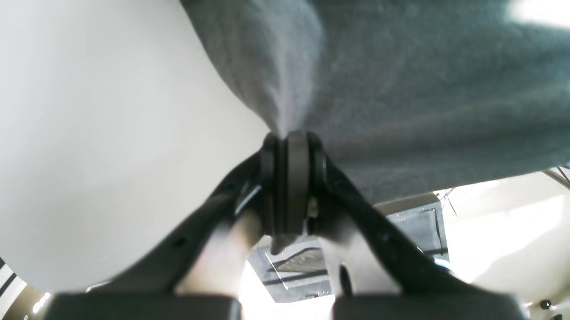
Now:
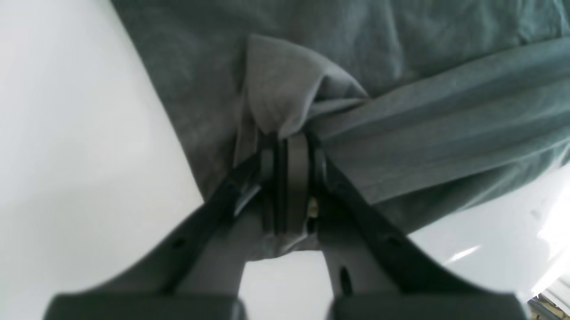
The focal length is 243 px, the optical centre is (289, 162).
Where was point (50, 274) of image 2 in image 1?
[46, 27]
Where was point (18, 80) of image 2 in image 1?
out of view
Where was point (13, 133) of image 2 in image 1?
out of view
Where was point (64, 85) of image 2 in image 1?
out of view
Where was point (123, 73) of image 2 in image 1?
out of view
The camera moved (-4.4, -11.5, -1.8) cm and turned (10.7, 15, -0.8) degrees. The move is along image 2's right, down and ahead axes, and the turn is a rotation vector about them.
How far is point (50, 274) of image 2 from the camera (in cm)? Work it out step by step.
Same point in image 1: (46, 27)
Lens distortion: too large to triangulate
Depth by eye: about 12.4 cm
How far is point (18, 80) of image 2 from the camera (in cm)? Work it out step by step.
Same point in image 1: out of view, so can't triangulate
Depth by eye: about 9.8 cm
